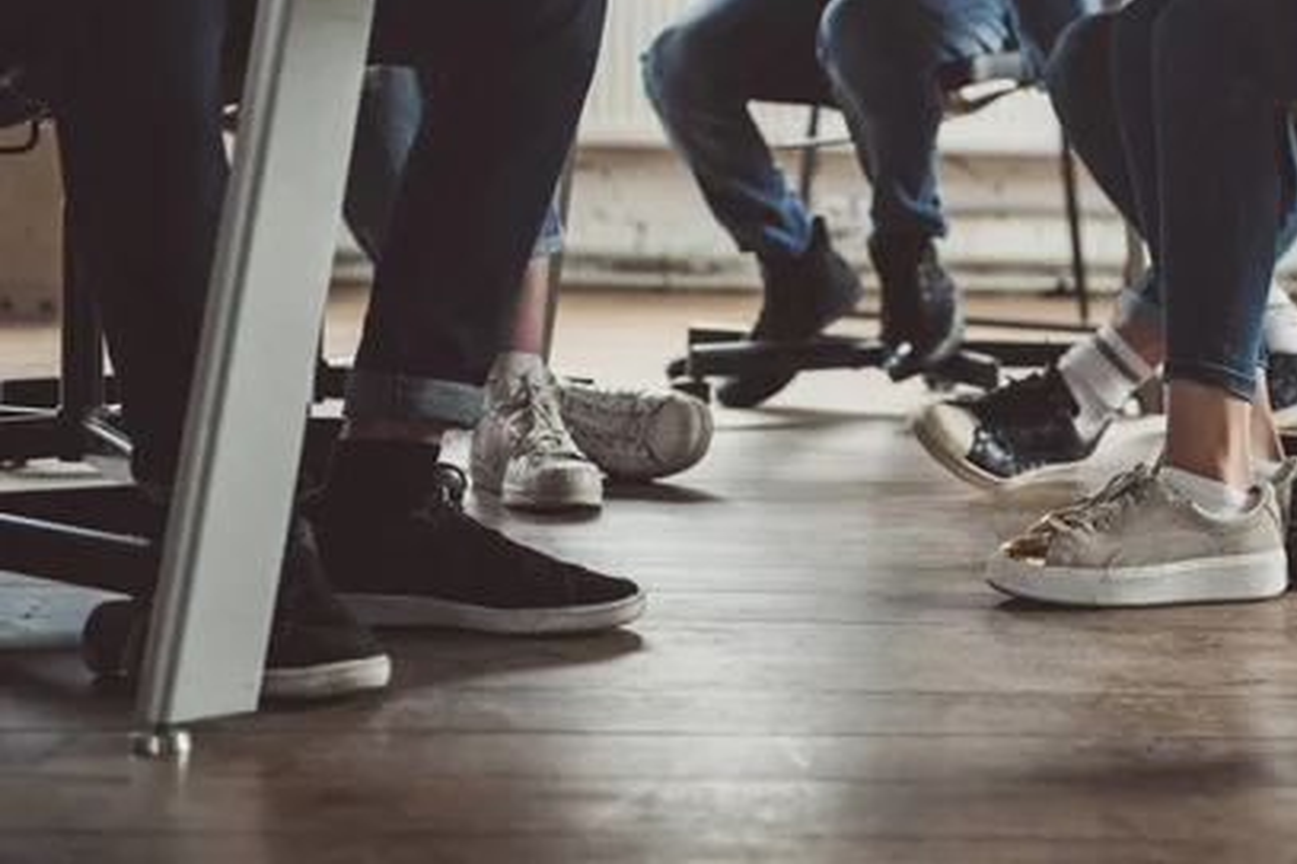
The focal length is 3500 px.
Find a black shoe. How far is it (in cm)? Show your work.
Location: (460, 575)
Opposite edges: (320, 540), (642, 613)
Apparent size = √((642 - 320)² + (613 - 540)²) = 330 px
True size ≈ 25.8 cm
Distance = focal length × true size / apparent size = 3500 × 25.8 / 330 = 273.6 cm
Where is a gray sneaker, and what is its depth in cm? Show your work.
Location: (1148, 549)
Opposite edges: (989, 562), (1285, 540)
Apparent size = √((1285 - 989)² + (562 - 540)²) = 297 px
True size ≈ 24.9 cm
Distance = focal length × true size / apparent size = 3500 × 24.9 / 297 = 293.4 cm
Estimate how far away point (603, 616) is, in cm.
274.7
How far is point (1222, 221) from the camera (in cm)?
288.7
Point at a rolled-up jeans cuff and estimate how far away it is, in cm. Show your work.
Location: (412, 400)
Opposite edges: (345, 393), (482, 406)
Apparent size = √((482 - 345)² + (406 - 393)²) = 138 px
True size ≈ 10.6 cm
Distance = focal length × true size / apparent size = 3500 × 10.6 / 138 = 268.8 cm
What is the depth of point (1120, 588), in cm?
289.8
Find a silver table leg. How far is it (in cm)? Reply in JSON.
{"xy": [269, 250], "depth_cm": 236.0}
